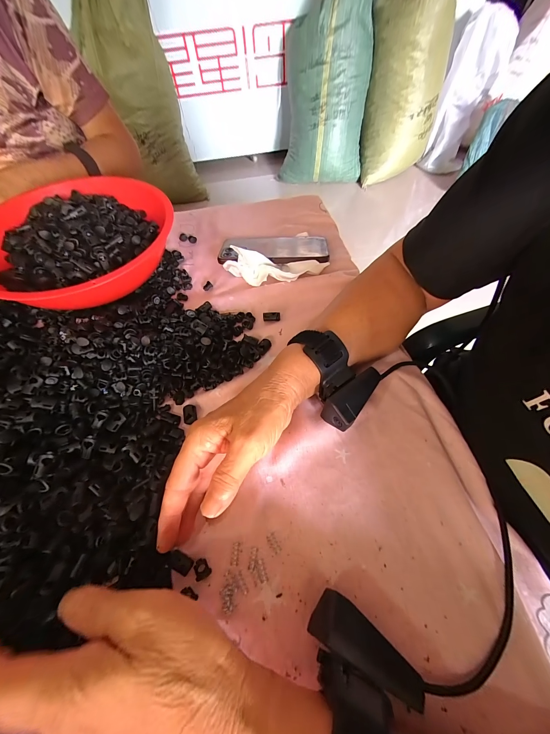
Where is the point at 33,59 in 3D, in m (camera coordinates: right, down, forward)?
(-0.394, -0.502, 0.426)

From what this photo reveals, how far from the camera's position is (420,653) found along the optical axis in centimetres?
19.1

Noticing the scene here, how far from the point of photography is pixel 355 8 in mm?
1034

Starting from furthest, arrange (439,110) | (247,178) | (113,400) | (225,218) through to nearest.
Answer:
(247,178) → (439,110) → (225,218) → (113,400)

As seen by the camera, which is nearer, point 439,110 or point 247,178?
point 439,110

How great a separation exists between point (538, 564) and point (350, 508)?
15.9cm

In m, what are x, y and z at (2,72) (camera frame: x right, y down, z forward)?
(-0.436, -0.471, 0.418)

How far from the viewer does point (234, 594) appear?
8.25 inches

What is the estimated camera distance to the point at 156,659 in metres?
0.131

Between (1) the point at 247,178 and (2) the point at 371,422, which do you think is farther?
(1) the point at 247,178

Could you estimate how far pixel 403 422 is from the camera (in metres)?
0.270

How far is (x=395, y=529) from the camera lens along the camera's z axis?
0.227m

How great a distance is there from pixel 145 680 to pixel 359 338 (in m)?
0.275

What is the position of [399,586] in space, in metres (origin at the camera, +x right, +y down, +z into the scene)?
(0.099, 0.175, 0.209)

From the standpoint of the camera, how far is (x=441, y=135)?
1353mm

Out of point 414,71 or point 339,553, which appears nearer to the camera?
point 339,553

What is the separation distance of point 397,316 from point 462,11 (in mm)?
1878

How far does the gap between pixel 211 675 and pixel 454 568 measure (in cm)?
19.5

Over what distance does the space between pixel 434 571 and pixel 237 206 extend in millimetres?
562

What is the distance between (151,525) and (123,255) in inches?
12.02

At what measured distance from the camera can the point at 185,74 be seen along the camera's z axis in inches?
49.73

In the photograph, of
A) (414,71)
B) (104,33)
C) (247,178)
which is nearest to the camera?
(104,33)

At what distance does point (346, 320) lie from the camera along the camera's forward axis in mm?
266
